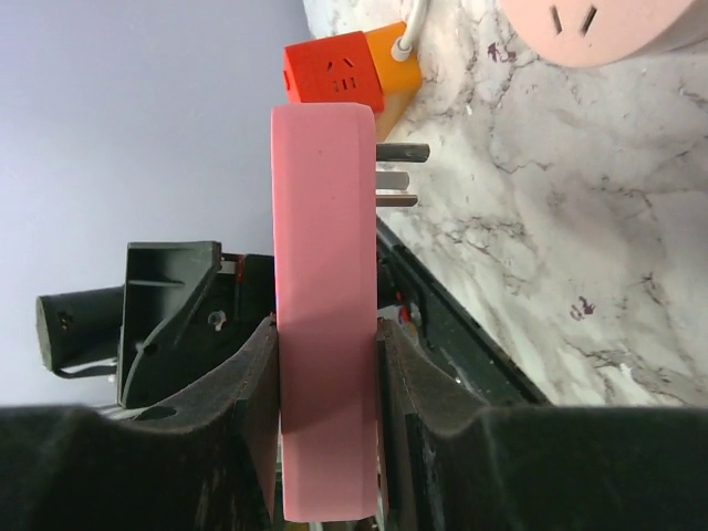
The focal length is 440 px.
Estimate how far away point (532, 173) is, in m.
0.219
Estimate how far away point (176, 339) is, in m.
0.255
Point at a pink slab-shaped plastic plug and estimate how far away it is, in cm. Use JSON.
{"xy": [323, 148], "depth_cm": 12.2}
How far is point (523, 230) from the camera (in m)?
0.246
